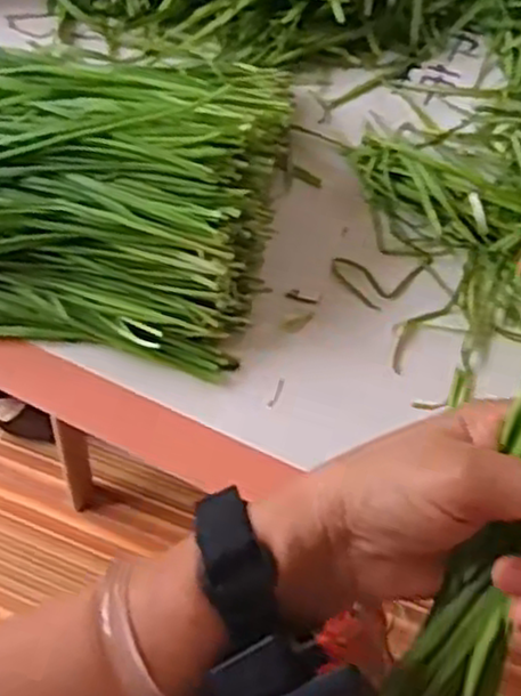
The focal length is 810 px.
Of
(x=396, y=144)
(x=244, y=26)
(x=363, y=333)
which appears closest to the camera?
(x=363, y=333)

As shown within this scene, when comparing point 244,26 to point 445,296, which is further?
point 244,26

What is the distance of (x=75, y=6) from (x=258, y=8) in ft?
0.534

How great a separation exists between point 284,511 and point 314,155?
335 mm

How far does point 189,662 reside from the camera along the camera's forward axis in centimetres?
30.5

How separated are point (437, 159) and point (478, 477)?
1.070 feet

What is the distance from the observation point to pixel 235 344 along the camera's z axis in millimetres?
504

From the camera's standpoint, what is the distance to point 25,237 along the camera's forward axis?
19.22 inches

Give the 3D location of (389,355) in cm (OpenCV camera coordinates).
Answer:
(7.8, 0.3, 50.8)

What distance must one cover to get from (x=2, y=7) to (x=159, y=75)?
232mm

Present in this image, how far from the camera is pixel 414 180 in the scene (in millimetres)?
557

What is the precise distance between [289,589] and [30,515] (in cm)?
103.7

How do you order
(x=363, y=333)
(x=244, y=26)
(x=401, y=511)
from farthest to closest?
(x=244, y=26), (x=363, y=333), (x=401, y=511)

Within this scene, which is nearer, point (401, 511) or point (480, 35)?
point (401, 511)

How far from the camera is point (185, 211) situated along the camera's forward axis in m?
0.469

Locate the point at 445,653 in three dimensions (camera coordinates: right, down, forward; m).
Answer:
(0.073, 0.122, 0.339)

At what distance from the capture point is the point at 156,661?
0.305 m

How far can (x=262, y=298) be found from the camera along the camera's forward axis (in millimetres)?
523

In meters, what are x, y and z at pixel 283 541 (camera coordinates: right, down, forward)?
(0.008, 0.074, 0.316)

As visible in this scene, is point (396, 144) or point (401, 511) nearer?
point (401, 511)

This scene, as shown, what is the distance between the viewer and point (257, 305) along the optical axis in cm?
52.1

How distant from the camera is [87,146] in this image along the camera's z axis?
485 mm

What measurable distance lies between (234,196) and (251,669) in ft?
0.888
